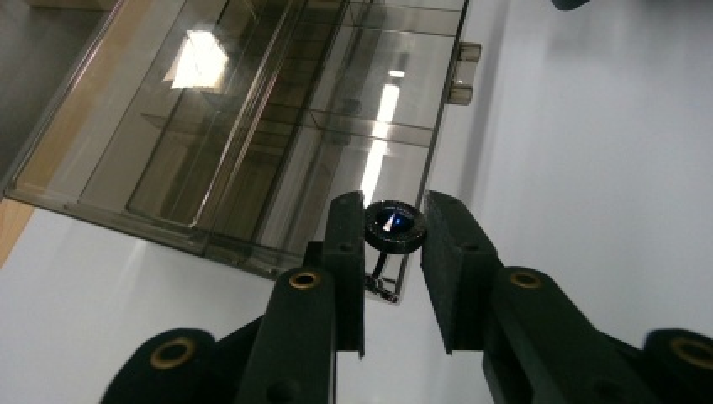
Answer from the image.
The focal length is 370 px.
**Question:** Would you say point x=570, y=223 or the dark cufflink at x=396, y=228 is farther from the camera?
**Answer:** point x=570, y=223

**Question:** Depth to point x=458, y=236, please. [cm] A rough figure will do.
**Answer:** I'd say 8 cm.

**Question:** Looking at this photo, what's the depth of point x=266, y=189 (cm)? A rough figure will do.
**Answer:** Somewhere near 19 cm.

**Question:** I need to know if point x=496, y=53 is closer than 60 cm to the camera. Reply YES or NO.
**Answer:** YES.

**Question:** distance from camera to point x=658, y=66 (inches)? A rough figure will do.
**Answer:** The camera is 9 in from point x=658, y=66.

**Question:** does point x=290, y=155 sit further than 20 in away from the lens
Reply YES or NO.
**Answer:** NO.

